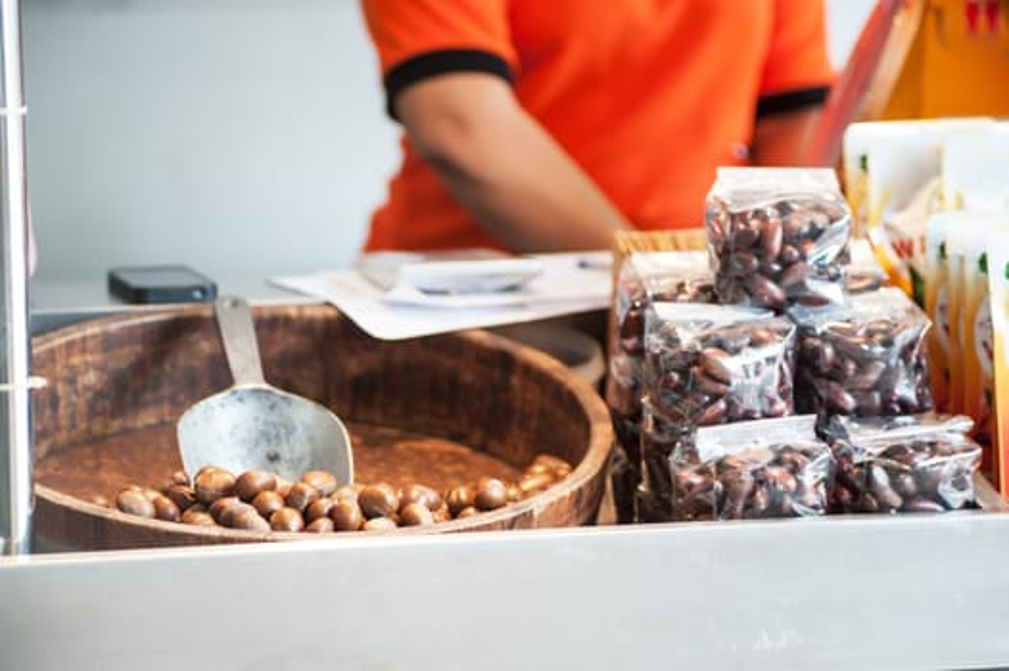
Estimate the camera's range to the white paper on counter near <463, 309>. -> 1939 mm
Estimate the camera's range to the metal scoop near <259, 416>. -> 1754 mm
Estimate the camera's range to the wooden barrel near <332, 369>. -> 1911 mm
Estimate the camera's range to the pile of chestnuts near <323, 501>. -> 1552 mm
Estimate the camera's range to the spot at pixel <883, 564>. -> 1460 mm
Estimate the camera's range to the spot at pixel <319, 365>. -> 1912 mm
